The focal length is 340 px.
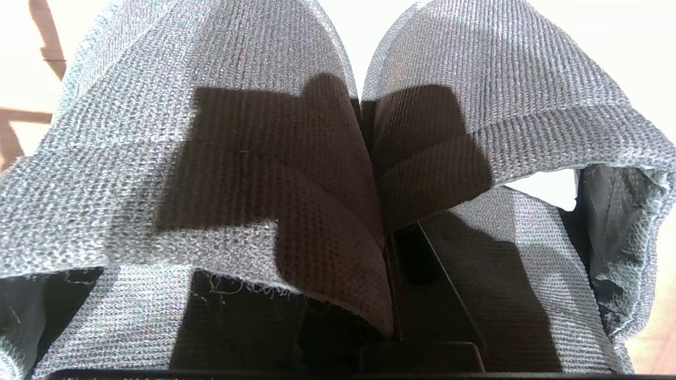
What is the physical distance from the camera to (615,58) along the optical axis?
1.220ft

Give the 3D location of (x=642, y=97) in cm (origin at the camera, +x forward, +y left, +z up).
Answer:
(38.7, -35.0, 10.7)

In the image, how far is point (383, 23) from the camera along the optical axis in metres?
0.360

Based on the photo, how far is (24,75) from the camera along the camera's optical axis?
398 mm

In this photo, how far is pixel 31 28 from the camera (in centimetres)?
37.8

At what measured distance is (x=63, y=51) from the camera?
386 millimetres

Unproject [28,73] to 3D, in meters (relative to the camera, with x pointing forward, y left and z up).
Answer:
(0.397, 0.366, 0.138)

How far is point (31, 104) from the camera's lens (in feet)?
1.346

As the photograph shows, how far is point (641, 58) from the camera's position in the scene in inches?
14.63

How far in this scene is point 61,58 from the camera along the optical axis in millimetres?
389

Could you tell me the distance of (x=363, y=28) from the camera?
1.201 ft
